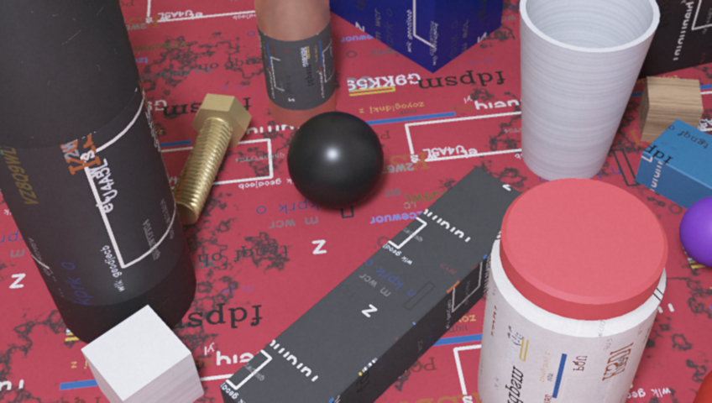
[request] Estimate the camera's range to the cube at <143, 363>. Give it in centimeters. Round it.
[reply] 44 cm
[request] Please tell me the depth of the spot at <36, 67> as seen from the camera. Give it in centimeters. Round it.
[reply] 35 cm
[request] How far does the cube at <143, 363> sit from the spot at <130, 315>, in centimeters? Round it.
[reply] 4 cm
